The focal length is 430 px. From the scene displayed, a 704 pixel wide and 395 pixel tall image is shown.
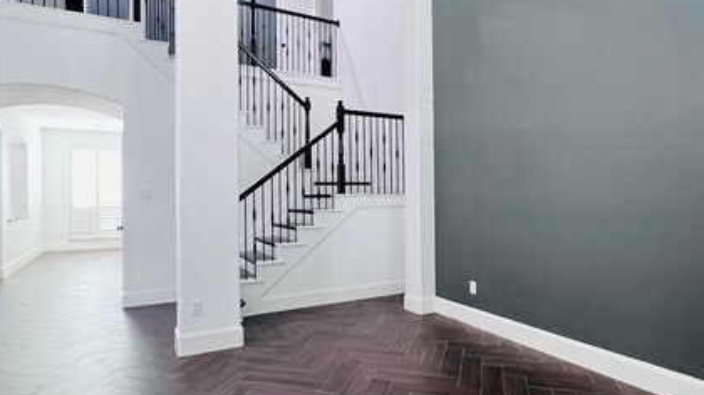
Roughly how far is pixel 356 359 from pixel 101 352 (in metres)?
2.00

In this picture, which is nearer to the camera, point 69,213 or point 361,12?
point 361,12

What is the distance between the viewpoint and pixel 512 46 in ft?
11.3

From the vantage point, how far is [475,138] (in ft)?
12.5

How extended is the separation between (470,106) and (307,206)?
274 cm

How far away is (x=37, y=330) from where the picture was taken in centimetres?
402

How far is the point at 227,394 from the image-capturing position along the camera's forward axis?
2.64 meters

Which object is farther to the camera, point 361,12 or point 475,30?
point 361,12

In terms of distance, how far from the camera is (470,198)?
391 centimetres

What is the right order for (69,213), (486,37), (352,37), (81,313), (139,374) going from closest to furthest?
(139,374) < (486,37) < (81,313) < (352,37) < (69,213)

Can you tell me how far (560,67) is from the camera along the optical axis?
306 cm

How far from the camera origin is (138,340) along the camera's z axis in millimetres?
3696

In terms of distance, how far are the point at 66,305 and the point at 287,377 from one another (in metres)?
3.49

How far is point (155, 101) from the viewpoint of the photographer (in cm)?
502

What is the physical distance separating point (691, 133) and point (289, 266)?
3546 millimetres

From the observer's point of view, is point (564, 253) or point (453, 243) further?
point (453, 243)

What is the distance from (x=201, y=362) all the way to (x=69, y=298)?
3.15m

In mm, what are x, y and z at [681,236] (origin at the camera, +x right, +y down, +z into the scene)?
(1907, 228, 2404)

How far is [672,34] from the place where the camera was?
243 centimetres

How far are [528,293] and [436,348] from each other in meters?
0.85

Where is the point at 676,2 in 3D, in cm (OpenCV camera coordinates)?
(188, -113, 241)

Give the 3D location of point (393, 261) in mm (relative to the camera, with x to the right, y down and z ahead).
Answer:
(499, 770, 5105)

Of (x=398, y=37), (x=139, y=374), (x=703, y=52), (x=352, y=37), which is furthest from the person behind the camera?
(x=352, y=37)
